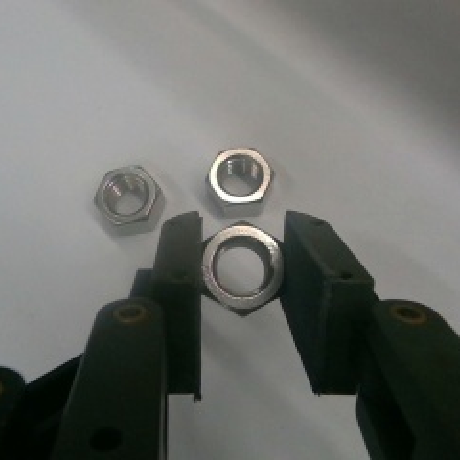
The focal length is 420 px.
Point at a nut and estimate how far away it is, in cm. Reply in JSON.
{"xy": [129, 200], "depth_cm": 15.0}
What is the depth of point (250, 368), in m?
0.131
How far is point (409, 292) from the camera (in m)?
0.135
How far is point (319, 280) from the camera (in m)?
0.078
